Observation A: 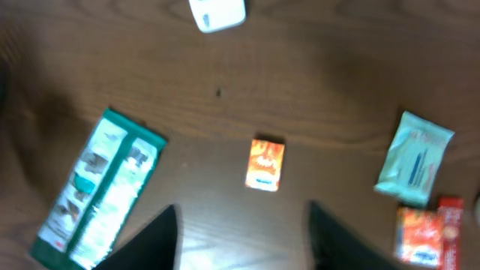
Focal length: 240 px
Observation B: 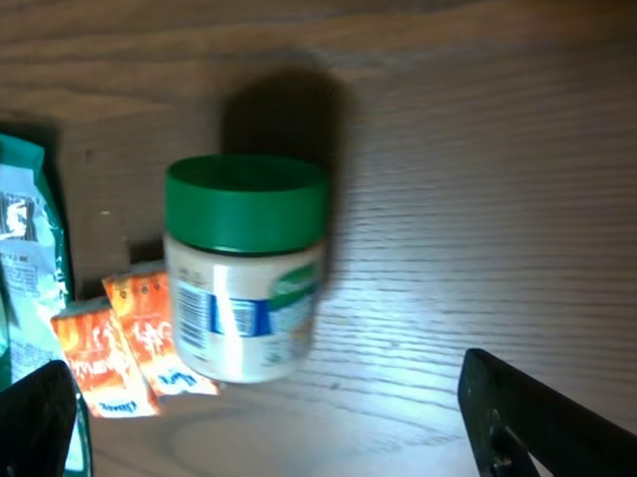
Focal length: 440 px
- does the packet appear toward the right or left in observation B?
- Left.
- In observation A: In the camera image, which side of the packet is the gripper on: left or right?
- Left.
